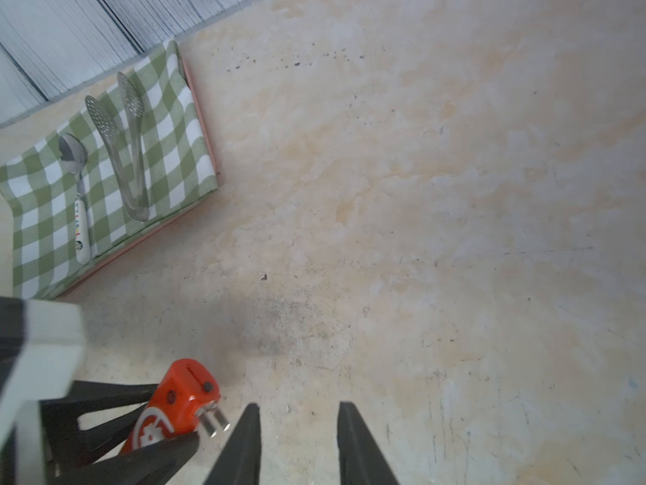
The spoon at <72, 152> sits 0.434 m from the gripper's fingertips.
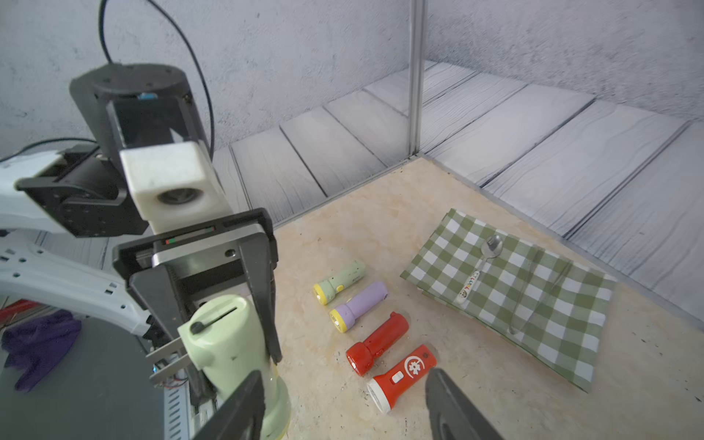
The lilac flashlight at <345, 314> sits 0.372 m from the gripper's fingertips.
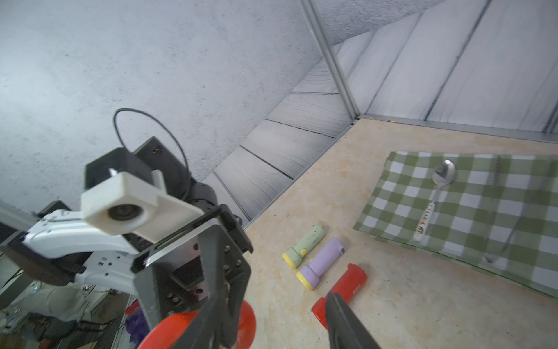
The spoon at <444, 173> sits 0.448 m from the gripper's fingertips.
